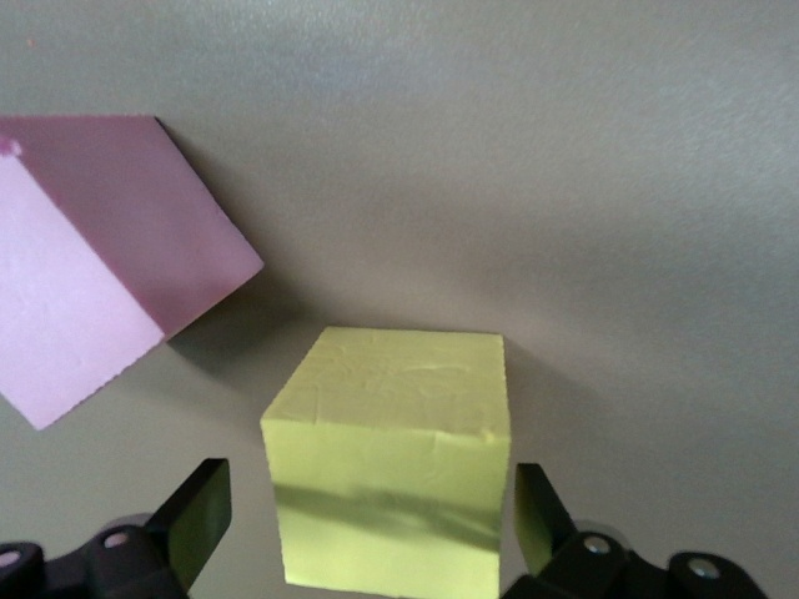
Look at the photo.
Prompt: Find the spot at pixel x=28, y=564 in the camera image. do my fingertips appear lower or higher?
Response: Higher

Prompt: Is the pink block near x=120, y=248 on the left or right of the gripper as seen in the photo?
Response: Left

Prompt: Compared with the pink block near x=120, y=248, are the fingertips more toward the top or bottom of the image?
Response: Bottom

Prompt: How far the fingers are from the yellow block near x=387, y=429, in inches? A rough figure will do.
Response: Roughly 2 inches

